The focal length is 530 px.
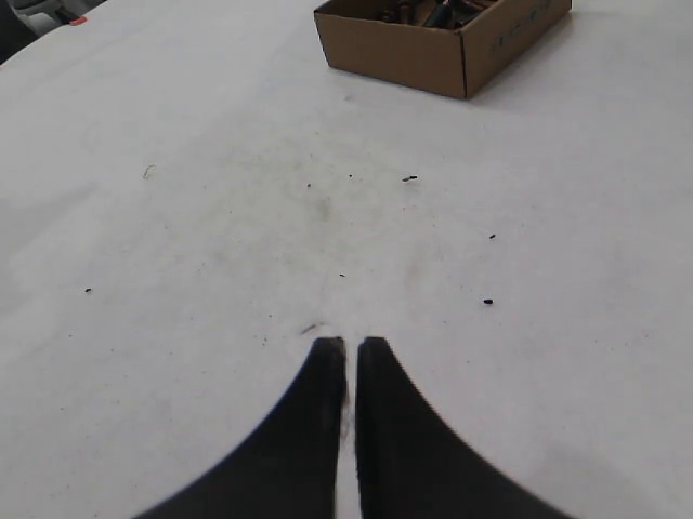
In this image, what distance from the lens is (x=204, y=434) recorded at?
256mm

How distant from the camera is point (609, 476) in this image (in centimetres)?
20.5

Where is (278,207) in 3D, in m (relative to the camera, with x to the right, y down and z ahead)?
(-0.049, -0.021, 0.369)

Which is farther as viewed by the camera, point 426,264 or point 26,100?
point 26,100

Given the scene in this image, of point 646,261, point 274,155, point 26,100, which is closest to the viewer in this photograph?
point 646,261

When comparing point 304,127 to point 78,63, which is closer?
point 304,127

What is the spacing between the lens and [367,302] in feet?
0.955

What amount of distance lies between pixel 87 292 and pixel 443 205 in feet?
0.779

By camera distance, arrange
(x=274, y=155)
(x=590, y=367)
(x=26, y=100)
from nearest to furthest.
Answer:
(x=590, y=367) → (x=274, y=155) → (x=26, y=100)

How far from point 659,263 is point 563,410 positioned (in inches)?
3.82

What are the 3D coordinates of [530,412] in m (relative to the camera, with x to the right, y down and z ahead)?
(0.077, 0.076, 0.229)

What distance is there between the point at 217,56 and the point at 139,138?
15.0cm

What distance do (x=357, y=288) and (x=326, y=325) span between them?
2.9cm

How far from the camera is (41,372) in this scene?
1.008 ft

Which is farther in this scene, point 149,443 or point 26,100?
point 26,100

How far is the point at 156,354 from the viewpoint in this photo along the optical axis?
29.8 centimetres

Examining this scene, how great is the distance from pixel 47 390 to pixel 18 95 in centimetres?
46.6

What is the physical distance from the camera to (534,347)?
9.85 inches

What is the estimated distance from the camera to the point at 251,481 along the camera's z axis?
0.217ft

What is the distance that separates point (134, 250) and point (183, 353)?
0.109 metres

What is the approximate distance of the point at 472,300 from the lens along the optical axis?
10.89 inches

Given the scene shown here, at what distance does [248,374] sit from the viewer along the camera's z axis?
275mm

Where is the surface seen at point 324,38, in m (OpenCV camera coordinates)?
(-0.022, -0.173, 0.464)
